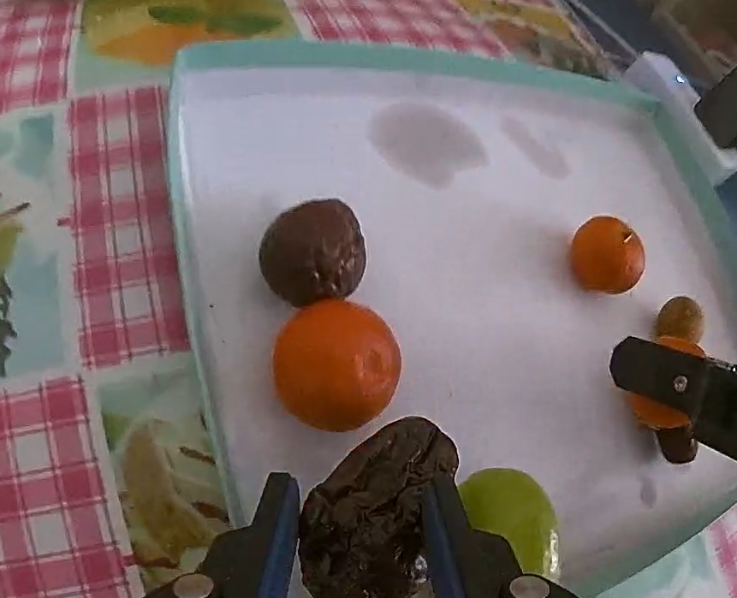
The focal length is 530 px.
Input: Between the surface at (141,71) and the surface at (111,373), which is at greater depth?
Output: the surface at (141,71)
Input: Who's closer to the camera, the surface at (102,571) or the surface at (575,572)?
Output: the surface at (102,571)
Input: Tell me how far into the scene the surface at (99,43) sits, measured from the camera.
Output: 21.2 cm
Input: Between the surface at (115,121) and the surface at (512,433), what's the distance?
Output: 20.4 cm
